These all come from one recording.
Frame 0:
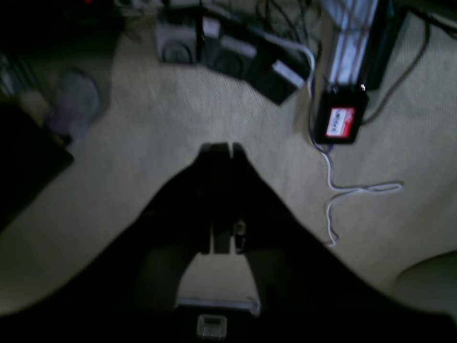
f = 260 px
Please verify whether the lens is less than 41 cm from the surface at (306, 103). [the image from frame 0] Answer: yes
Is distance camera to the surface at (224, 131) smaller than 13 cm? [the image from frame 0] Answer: no
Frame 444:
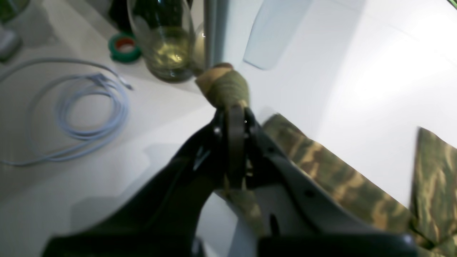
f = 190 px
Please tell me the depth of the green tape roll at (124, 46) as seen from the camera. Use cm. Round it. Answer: About 33 cm from the camera.
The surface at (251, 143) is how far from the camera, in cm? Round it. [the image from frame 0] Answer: Around 28 cm.
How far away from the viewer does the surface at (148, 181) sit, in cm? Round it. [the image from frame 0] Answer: The camera is 31 cm from the surface at (148, 181).
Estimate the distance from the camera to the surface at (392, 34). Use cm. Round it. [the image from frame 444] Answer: Maybe 41 cm.
